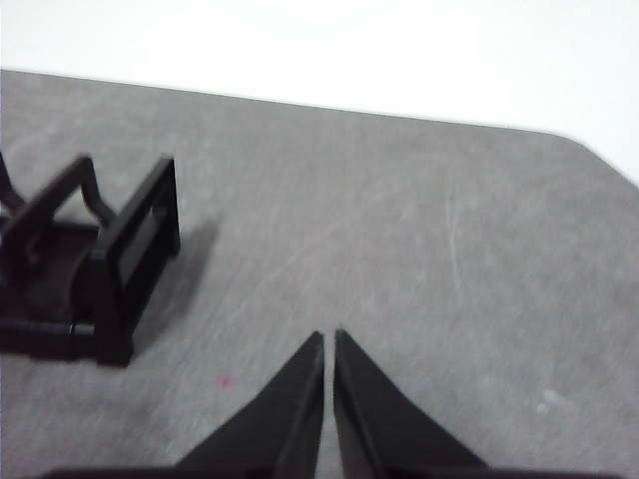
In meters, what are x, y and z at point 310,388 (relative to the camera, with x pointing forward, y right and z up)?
(0.090, -0.003, -0.030)

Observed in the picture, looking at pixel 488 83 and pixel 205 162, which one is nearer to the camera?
pixel 205 162

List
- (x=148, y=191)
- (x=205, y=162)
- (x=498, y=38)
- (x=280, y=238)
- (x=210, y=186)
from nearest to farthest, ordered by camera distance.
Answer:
(x=148, y=191) → (x=280, y=238) → (x=210, y=186) → (x=205, y=162) → (x=498, y=38)

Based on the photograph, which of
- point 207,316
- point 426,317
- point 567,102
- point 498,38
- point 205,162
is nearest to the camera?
point 207,316

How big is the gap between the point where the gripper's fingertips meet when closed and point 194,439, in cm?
13.6

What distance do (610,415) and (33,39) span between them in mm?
797

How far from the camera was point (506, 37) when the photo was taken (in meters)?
0.635

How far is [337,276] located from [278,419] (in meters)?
0.263

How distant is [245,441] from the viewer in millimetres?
72

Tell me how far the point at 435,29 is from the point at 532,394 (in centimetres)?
52.8

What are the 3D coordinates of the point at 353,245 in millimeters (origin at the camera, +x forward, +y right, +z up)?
(379, 22, -7)

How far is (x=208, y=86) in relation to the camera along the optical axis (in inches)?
26.74

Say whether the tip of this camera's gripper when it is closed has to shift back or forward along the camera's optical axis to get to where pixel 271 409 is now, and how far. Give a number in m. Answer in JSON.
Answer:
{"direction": "back", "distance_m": 0.042}

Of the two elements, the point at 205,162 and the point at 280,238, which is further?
the point at 205,162

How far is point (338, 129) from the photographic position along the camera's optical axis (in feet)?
2.010

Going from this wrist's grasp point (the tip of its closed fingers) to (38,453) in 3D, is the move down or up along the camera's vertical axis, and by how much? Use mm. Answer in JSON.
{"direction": "down", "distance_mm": 69}

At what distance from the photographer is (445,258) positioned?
0.381 metres

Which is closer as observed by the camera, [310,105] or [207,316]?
[207,316]

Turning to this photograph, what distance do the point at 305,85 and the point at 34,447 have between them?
0.582 m

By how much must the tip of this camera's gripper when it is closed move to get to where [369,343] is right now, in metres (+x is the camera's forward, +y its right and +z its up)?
(0.165, 0.026, -0.038)

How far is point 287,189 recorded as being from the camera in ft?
1.471

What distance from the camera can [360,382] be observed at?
90 mm

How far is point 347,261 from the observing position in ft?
1.176

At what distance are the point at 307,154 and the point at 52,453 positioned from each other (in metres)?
0.391

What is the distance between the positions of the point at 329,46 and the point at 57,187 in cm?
48.3

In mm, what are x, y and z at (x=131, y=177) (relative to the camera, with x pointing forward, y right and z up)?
(429, -186, 58)

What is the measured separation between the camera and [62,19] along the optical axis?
62.6cm
